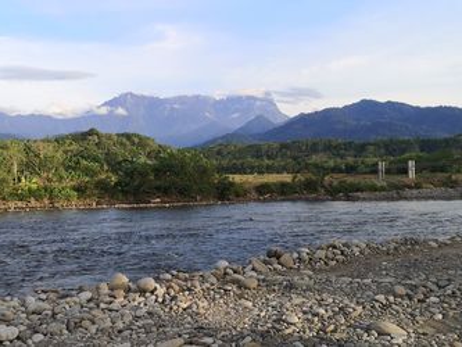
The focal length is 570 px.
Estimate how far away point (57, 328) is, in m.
10.047
